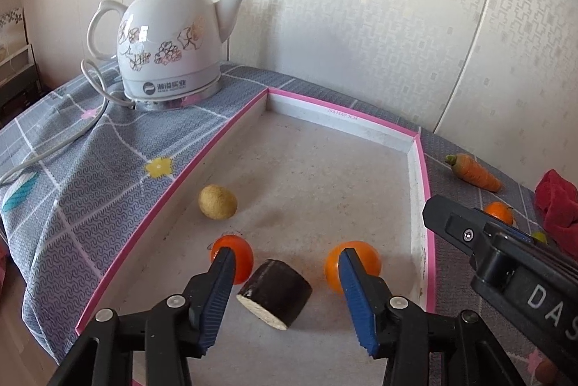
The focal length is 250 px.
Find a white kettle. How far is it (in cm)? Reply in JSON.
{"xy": [173, 32], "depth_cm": 22.7}
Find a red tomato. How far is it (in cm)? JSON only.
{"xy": [243, 253], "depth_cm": 14.4}
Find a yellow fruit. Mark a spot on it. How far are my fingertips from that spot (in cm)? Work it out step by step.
Where the fingertips would meet: at (285, 252), depth ≈ 13.1 cm
Yellow fruit: at (218, 203), depth ≈ 17.2 cm
Ahead = object depth − fingertip depth = 17.2 − 13.1 = 4.1 cm
Right of the fingertips ≈ -4.7 cm
Down from the fingertips ≈ -2.3 cm
Straight-line distance = √(ahead² + right² + down²) = √(4.1² + (-4.7)² + (-2.3)²) = 6.6 cm
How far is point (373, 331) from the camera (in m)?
0.068
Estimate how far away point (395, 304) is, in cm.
7.4
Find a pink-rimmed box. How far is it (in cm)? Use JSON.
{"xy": [319, 175], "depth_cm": 23.2}
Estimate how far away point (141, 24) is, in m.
0.212
